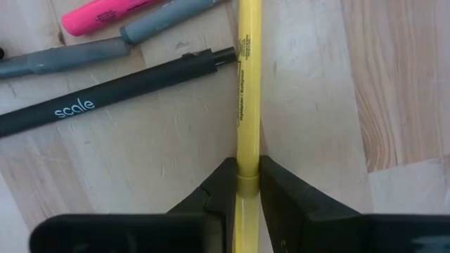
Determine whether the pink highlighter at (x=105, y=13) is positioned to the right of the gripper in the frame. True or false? False
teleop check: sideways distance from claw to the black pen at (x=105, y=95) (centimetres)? Approximately 6 cm left.
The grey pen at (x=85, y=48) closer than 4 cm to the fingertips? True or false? False
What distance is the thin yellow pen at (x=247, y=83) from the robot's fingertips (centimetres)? The fingertips are 4 cm from the thin yellow pen at (x=247, y=83).
